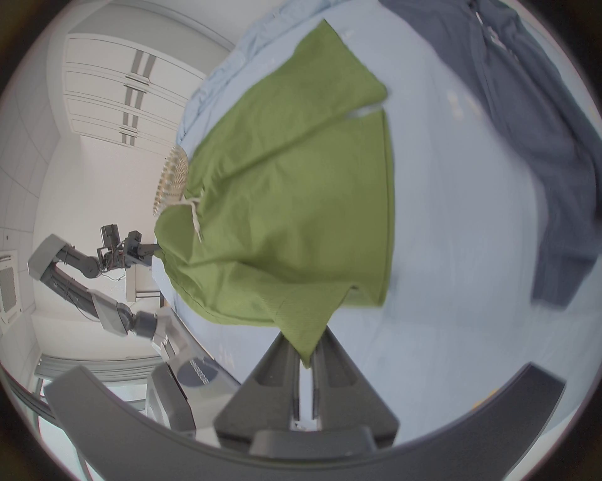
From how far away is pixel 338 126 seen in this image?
0.14 meters

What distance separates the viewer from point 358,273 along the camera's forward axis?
117mm

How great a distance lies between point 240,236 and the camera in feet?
0.59

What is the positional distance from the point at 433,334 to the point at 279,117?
0.862 ft

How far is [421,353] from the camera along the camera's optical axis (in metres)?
0.08

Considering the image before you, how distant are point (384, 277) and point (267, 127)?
8.41 inches

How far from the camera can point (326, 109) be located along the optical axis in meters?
0.14

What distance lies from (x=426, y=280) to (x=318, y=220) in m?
0.10

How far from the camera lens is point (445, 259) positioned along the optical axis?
0.08m

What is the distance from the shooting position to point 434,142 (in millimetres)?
89

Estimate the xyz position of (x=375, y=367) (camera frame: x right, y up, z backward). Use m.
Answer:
(0.058, -0.097, -0.099)

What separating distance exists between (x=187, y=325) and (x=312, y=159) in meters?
0.47

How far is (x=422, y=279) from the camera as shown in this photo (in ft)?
0.30

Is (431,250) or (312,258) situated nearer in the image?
(431,250)

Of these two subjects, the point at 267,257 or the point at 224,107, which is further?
the point at 224,107

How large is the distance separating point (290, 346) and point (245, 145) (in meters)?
0.24

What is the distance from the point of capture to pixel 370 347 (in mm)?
105

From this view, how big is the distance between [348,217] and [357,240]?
0.067ft

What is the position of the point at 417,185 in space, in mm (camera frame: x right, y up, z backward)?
(84, 40, -98)

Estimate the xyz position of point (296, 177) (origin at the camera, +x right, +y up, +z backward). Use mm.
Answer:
(-4, 64, -157)

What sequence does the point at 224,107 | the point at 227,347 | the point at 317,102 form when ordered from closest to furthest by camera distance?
the point at 317,102, the point at 227,347, the point at 224,107

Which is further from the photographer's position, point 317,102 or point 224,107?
point 224,107

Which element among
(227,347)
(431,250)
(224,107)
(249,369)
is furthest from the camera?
(224,107)
